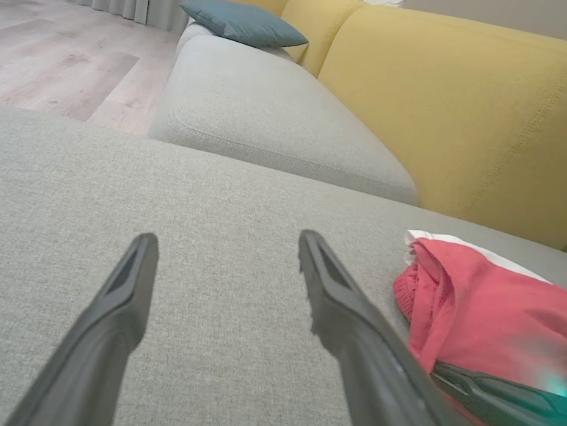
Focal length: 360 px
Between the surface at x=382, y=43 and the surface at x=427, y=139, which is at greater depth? surface at x=382, y=43
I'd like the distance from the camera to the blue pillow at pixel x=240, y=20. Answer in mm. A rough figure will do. 1588
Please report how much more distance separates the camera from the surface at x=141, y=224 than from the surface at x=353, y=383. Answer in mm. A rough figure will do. 205
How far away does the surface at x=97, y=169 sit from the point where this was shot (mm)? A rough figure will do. 324
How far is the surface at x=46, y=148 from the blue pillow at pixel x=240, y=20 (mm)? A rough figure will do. 1495
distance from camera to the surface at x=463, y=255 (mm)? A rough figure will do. 302
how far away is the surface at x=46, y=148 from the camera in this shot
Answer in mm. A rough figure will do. 326
